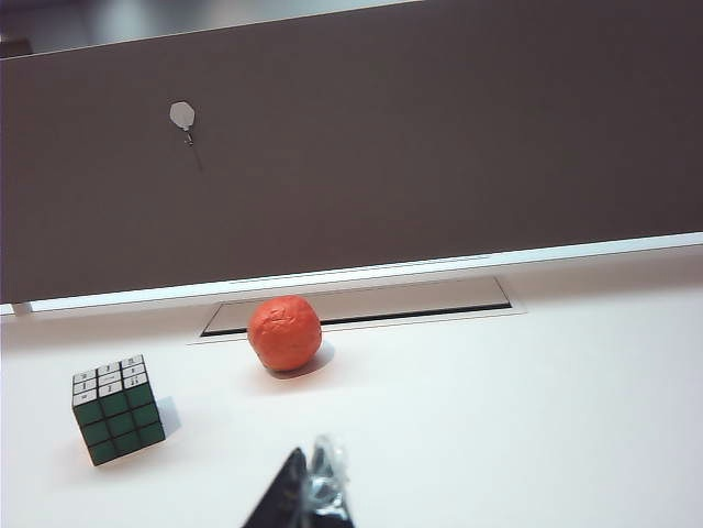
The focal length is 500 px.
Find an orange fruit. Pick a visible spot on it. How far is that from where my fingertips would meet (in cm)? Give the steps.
Where the fingertips would meet: pixel (311, 457), depth ≈ 9.6 cm
Orange fruit: pixel (283, 331), depth ≈ 46.7 cm
Forward = object depth − fingertip depth = 46.7 − 9.6 = 37.1 cm
Right of the fingertips ≈ -6.0 cm
Down from the fingertips ≈ 2.8 cm
Straight-line distance = √(forward² + right² + down²) = √(37.1² + (-6.0)² + 2.8²) = 37.7 cm
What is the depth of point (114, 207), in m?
0.668
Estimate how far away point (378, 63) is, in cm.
59.1
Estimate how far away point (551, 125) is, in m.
0.612
